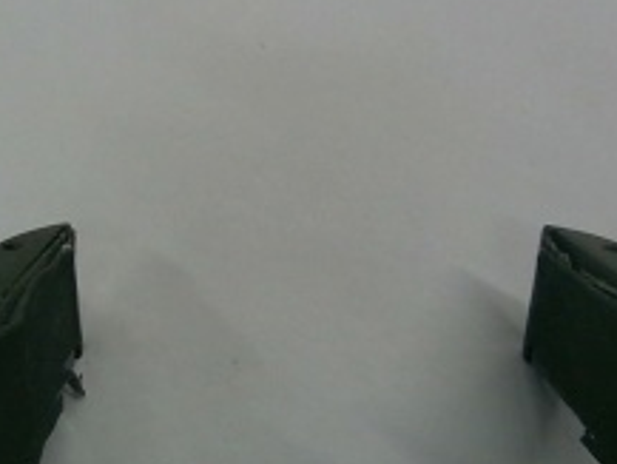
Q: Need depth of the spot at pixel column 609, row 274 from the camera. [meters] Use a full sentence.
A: Relative to the camera, the spot at pixel column 609, row 274 sits at a depth of 0.080 m.
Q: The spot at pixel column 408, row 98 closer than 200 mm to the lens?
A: yes
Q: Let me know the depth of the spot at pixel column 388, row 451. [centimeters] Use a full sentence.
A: The spot at pixel column 388, row 451 appears at a camera distance of 10.2 cm.
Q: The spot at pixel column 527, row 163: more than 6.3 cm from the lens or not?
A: yes
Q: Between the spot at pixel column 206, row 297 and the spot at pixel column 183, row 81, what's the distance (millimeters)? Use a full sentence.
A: Taking depth into account, the spot at pixel column 206, row 297 and the spot at pixel column 183, row 81 are 51 mm apart.
